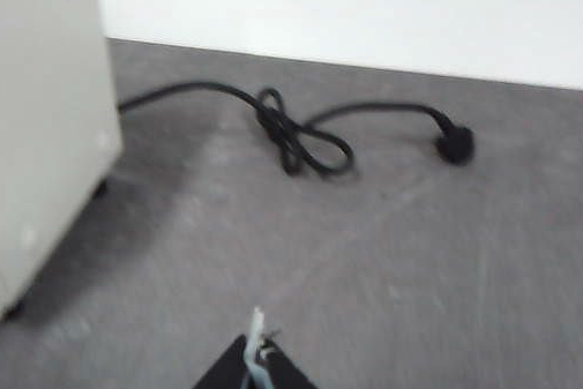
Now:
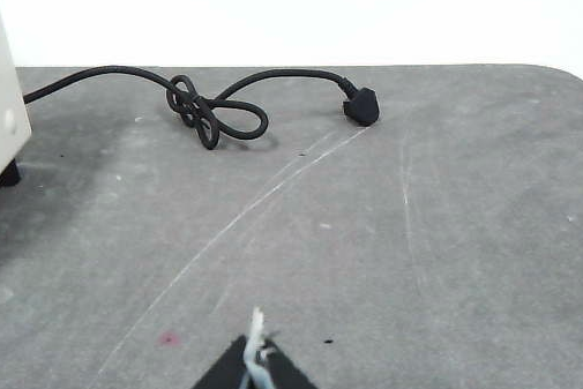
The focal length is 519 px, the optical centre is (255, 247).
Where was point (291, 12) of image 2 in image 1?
[397, 14]
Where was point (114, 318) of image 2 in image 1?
[177, 373]
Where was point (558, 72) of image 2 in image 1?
out of view
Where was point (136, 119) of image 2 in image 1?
[222, 125]
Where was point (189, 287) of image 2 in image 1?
hidden
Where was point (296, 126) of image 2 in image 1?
[381, 155]
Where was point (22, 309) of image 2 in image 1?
[96, 349]
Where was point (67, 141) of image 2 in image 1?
[153, 146]
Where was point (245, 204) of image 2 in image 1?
[316, 253]
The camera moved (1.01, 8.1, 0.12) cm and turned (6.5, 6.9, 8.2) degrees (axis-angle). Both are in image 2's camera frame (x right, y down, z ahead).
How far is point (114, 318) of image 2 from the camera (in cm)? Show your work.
Match in image 1: (177, 373)
Lens distortion: small
With the camera's turn undone = (177, 373) rotated by (-6.5, -6.9, -8.2) degrees = (132, 456)
Shift in y = 456 − 318 = 138 px
Pixels from centre = 456 − 247 = 209 px
Depth = (focal length × move down − pixels from centre × move ahead) / shift = (519 × 8.1 − 209 × 0.12) / 138 = (4203.9 − 25.08) / 138 = 4178.82 / 138 = 30.3 cm
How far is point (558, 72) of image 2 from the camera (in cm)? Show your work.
Match in image 1: out of view, so can't triangulate
Estimated depth ≈ 67.0 cm
